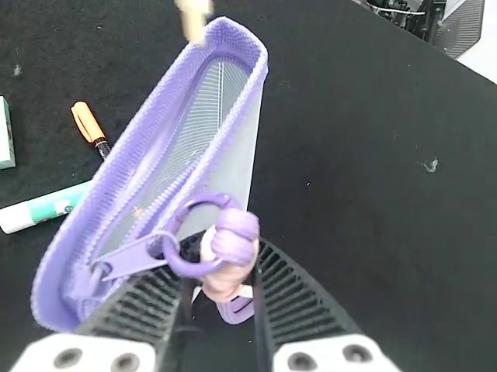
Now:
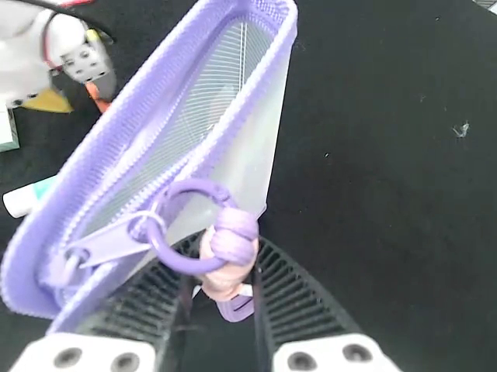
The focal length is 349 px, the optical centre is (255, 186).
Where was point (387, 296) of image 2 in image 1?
[361, 319]
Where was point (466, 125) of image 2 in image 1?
[435, 161]
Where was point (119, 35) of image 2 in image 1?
[117, 66]
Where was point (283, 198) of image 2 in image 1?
[265, 222]
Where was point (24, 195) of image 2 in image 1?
[18, 212]
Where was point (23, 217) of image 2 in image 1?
[14, 233]
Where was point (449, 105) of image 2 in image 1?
[418, 143]
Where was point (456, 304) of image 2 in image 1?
[425, 328]
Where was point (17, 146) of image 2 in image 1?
[13, 164]
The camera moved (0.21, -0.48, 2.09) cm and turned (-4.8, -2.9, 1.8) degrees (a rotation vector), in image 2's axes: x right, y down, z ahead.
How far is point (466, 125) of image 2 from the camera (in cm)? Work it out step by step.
Same point in image 1: (435, 161)
Lens distortion: small
Without the rotation = (435, 161) rotated by (4.8, 2.9, -1.8) degrees = (459, 124)
Shift in x = 459 − 466 = -7 px, too small to triangulate
Depth ≈ 39.0 cm
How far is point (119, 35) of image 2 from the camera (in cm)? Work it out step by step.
Same point in image 1: (117, 66)
Lens distortion: small
Without the rotation = (117, 66) rotated by (4.8, 2.9, -1.8) degrees = (129, 39)
Shift in x = 129 − 119 = 10 px
Pixels from centre = 129 − 255 = -126 px
Depth = (focal length × move right − pixels from centre × move ahead) / shift = (349 × 0.21 − (-126) × 2.09) / 10 = (73.29 − (-263.34)) / 10 = 336.63 / 10 = 33.7 cm
